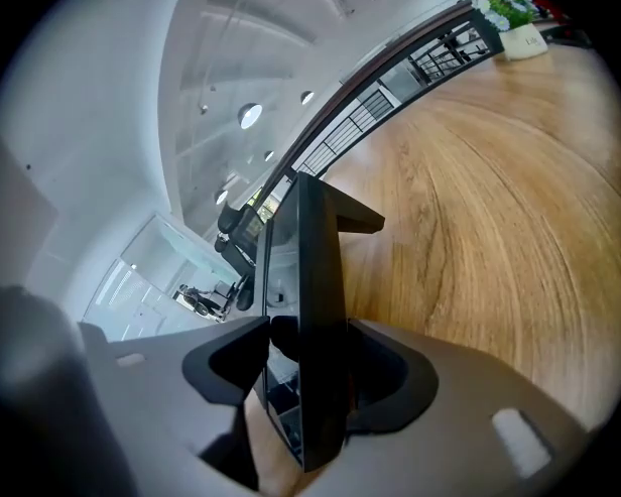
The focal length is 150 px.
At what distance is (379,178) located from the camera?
26.5 cm

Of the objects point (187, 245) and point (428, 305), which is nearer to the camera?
point (428, 305)

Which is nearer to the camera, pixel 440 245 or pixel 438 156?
pixel 440 245

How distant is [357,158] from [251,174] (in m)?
5.484

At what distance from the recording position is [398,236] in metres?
0.157

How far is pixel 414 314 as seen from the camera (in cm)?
9.9

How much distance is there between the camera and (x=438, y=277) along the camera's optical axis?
0.100 meters

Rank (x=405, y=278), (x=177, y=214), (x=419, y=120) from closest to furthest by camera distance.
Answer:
(x=405, y=278)
(x=419, y=120)
(x=177, y=214)

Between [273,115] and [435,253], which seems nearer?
[435,253]

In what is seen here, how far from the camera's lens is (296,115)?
4.128 metres

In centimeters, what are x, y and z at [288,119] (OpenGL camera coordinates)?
(-74.7, 449.0, -433.6)

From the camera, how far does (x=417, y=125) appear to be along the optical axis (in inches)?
10.22

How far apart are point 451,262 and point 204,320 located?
260.5 centimetres

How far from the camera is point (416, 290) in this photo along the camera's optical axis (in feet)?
0.356

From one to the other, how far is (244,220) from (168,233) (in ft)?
6.771

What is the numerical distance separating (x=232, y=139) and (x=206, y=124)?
1482 millimetres

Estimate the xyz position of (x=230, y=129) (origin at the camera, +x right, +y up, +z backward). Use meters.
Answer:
(-2.234, 3.319, -3.315)

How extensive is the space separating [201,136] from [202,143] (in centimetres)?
24.5

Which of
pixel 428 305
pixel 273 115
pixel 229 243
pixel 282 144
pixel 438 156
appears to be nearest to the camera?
pixel 428 305

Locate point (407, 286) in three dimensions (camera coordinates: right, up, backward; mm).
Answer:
(84, -33, -117)

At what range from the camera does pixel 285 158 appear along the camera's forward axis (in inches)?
32.05

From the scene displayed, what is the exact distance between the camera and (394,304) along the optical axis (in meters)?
0.118

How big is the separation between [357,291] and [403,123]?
0.499 metres
